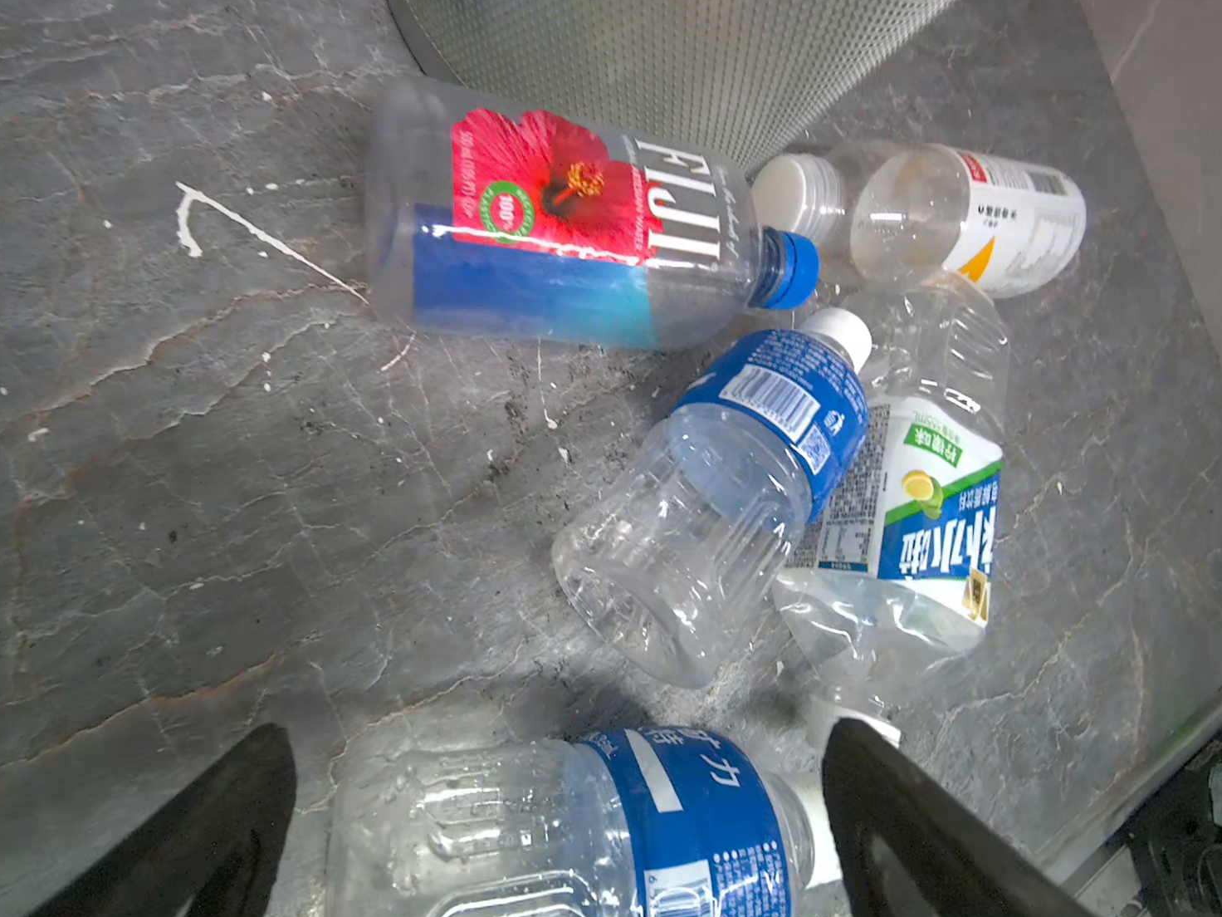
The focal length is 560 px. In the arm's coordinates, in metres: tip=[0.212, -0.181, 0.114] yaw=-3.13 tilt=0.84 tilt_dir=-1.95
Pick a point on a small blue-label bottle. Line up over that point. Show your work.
Small blue-label bottle: pixel (543, 859)
Going straight down, the gripper lands at: (443, 697)
Error right in the image: about 0.016 m
Error up in the image: about -0.030 m
Image right, in the arm's axes = (cos(yaw), sin(yaw)) = (cos(-3.13), sin(-3.13)) = (-1.000, -0.012)
Image up, in the arm's axes = (-sin(yaw), cos(yaw)) = (0.012, -1.000)
Move = error right * image right + error up * image up = 0.016 * (-1.000, -0.012) + (-0.030) * (0.012, -1.000) = (-0.016, 0.030) m
Goal = tip + move = (0.212, -0.181) + (-0.016, 0.030) = (0.196, -0.151) m
Length of the move = sqrt((-0.016)^2 + 0.030^2) = 0.034 m
Lined up before the move (within 0.02 m)? 0.034 >= 0.02, so no
